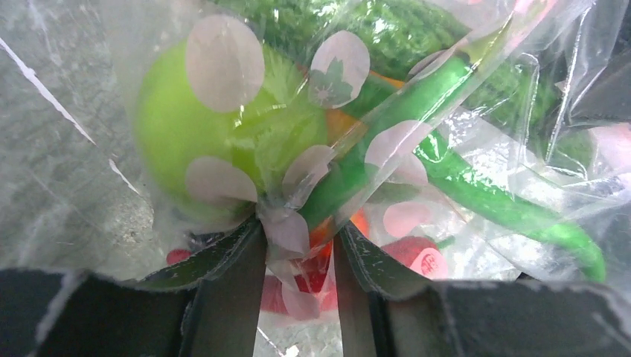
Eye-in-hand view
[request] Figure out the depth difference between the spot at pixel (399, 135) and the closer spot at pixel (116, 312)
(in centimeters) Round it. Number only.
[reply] 6
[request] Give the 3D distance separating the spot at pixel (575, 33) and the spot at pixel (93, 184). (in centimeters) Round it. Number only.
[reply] 26
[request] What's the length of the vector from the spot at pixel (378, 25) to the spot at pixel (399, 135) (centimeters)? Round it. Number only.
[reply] 4
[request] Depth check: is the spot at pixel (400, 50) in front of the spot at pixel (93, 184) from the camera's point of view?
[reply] yes
